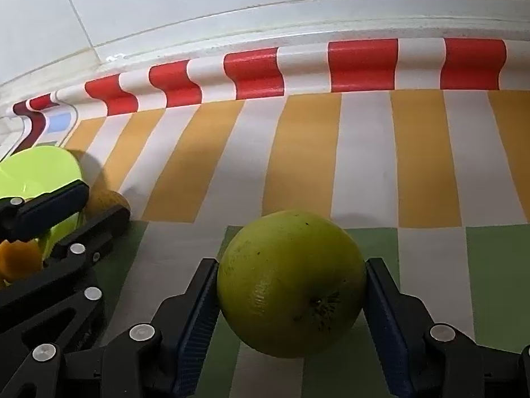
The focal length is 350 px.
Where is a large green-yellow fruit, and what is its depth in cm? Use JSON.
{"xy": [291, 274], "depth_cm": 9.4}
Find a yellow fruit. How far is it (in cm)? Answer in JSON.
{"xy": [18, 259], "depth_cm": 15.4}
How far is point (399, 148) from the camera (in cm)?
19.1
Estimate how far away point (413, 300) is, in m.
0.093
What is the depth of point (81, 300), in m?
0.108
